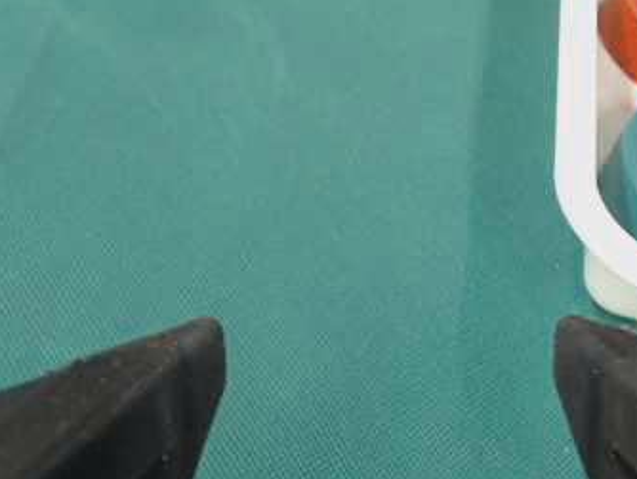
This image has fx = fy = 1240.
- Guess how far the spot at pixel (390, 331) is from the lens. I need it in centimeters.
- 30.9 cm.
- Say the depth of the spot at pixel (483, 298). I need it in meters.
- 0.320 m from the camera.
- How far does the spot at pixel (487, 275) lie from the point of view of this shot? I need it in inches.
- Approximately 12.8 in.
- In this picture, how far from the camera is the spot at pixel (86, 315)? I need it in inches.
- Roughly 11.7 in.
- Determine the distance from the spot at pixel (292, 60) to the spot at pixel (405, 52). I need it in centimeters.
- My estimate is 3.6 cm.
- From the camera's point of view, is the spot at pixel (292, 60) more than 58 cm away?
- No
